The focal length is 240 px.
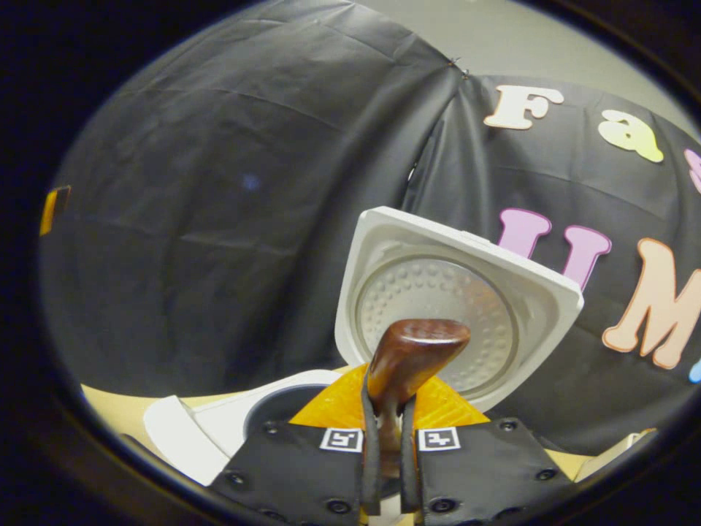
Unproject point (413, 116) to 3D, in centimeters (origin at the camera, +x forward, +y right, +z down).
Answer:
(70.1, 20.9, -63.6)

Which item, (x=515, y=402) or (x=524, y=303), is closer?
(x=524, y=303)

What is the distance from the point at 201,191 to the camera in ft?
1.759

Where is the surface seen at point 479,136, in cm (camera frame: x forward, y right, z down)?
(57.6, 39.8, -48.0)

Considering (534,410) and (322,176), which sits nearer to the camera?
(534,410)

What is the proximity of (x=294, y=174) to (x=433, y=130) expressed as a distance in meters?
0.543

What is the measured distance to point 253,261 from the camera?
27.19 inches

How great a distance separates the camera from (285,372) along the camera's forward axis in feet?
2.526

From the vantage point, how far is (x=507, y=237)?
1.591 ft

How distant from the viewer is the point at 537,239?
42.2 cm

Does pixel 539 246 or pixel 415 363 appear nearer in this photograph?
pixel 415 363

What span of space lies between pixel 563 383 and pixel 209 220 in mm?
1032

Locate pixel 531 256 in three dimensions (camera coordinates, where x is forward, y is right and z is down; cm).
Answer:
(42.9, 42.1, -2.2)

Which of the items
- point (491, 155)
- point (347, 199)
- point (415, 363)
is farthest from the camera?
point (347, 199)

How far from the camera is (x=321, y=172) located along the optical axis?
0.725 meters

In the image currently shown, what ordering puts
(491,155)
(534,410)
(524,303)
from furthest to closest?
(491,155)
(534,410)
(524,303)

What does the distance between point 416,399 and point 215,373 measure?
75.1 cm

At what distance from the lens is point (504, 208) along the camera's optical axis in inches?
19.62

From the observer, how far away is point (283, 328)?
30.92 inches

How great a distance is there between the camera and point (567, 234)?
36.2cm

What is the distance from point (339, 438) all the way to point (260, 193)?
74.8 cm

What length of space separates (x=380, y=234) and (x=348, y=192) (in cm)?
62.1
